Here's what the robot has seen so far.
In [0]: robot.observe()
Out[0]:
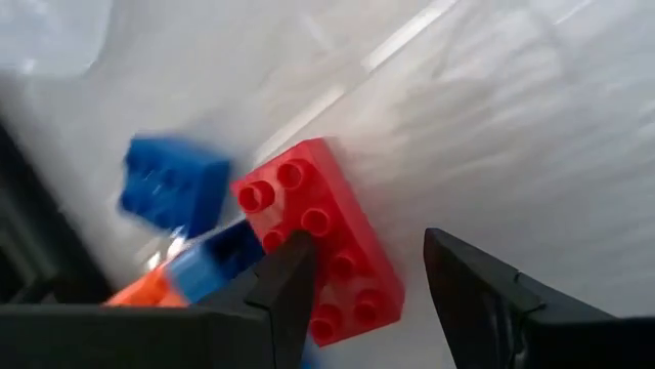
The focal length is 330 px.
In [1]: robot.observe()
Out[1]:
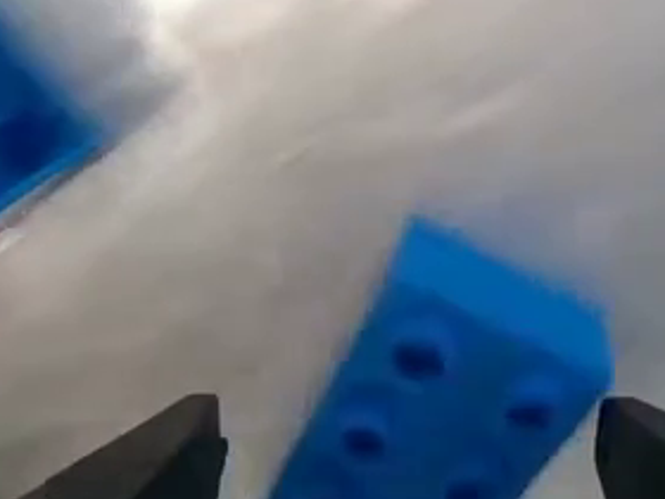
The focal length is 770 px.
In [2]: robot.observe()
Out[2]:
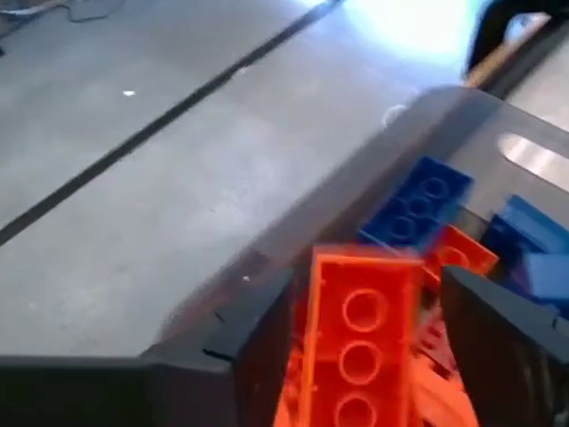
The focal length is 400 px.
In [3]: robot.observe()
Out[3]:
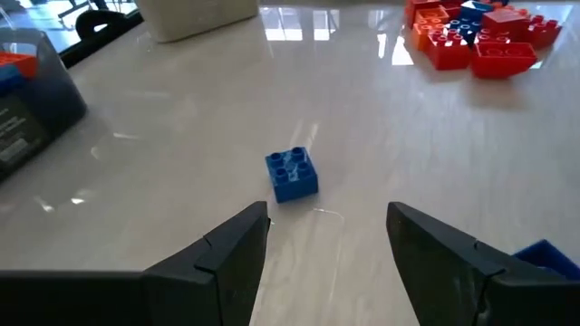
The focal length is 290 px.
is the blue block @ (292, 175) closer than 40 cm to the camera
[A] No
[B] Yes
[B]
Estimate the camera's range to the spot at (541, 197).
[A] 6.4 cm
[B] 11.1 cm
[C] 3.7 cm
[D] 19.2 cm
[D]
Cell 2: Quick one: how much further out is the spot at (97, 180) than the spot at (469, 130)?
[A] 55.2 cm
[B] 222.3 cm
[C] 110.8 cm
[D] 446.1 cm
[C]
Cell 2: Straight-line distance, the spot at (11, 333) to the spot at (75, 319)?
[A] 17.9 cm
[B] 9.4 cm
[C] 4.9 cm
[A]
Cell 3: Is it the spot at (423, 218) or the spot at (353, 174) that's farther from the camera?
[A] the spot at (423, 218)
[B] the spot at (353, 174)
[B]
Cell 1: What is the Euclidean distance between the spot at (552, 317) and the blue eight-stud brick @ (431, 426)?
2.3 cm
